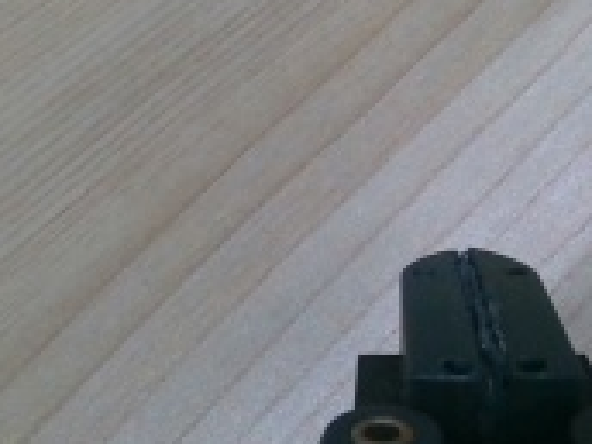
In camera coordinates, the spot at (104, 235) has a depth of 14 centimetres.
A string stretched from the spot at (104, 235) to the spot at (349, 259) would measure 5 centimetres.
The range from the camera to the spot at (252, 263) is 14 centimetres.
The range from the camera to the spot at (129, 225) is 14 centimetres.
The camera sees the spot at (548, 259) at a depth of 13 centimetres.
The spot at (153, 228) appears at a camera distance of 14 centimetres.
